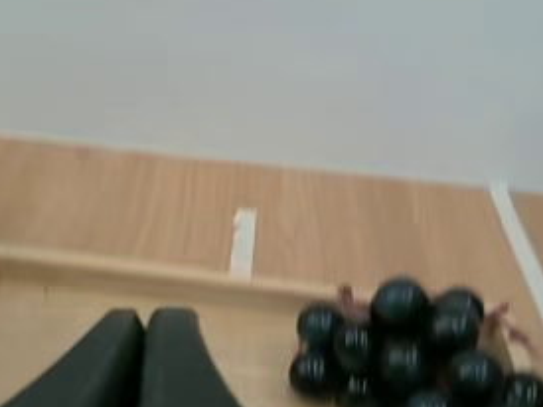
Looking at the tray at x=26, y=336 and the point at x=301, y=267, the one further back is the point at x=301, y=267.
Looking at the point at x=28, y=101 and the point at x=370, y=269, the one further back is the point at x=28, y=101.
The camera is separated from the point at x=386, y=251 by 44 centimeters.
